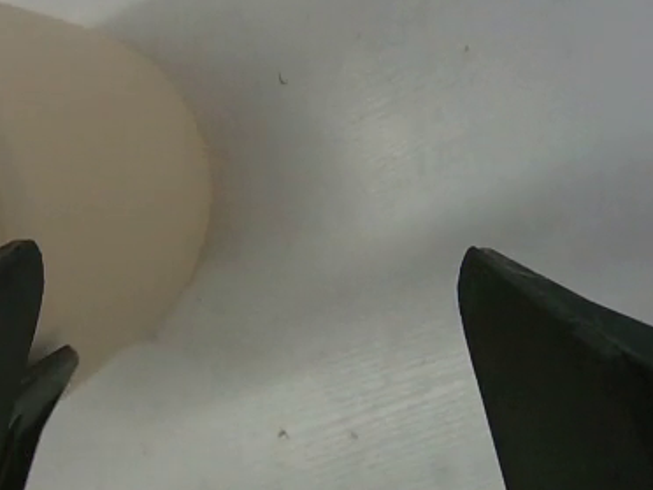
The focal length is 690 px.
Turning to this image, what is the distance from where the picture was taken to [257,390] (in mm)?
449

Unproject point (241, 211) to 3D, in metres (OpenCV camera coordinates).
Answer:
(-0.054, -0.021, 0.436)

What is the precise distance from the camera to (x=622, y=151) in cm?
37.6

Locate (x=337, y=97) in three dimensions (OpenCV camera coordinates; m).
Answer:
(0.007, -0.089, 0.411)

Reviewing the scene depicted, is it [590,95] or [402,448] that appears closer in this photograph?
[590,95]

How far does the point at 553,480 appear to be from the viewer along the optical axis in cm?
10.9

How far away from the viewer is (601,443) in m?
0.094

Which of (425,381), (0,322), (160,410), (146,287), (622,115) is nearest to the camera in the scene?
(0,322)

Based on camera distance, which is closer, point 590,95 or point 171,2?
point 590,95

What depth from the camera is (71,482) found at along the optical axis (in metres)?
0.495

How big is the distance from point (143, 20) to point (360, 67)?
15.1 centimetres

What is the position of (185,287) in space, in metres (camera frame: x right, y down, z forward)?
(-0.092, 0.027, 0.448)

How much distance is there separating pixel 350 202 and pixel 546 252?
0.370 feet

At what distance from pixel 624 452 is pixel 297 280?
1.142 feet

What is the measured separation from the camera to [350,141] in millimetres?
413

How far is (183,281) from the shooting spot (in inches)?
17.08

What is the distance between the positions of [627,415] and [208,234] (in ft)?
1.230

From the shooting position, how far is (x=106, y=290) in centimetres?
29.3

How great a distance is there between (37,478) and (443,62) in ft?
1.327

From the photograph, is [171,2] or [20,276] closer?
[20,276]

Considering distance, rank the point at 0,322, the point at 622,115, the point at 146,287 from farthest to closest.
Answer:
the point at 622,115 > the point at 146,287 > the point at 0,322

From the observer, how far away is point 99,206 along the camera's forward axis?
0.277 metres

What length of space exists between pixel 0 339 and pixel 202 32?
342 millimetres
